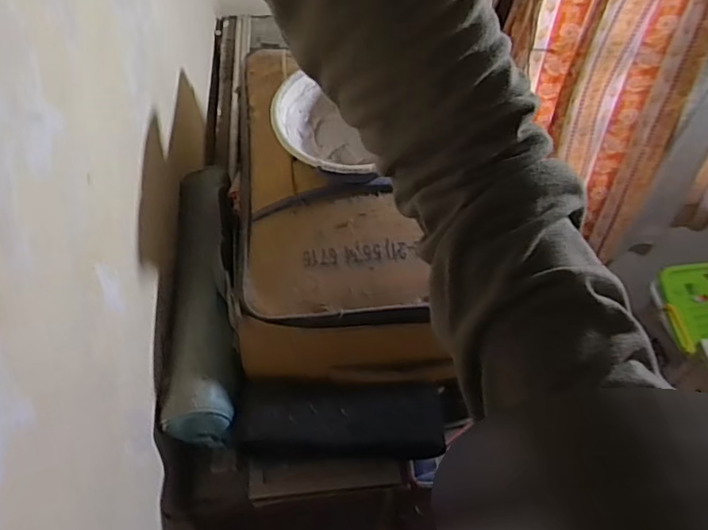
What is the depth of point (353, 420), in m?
0.688
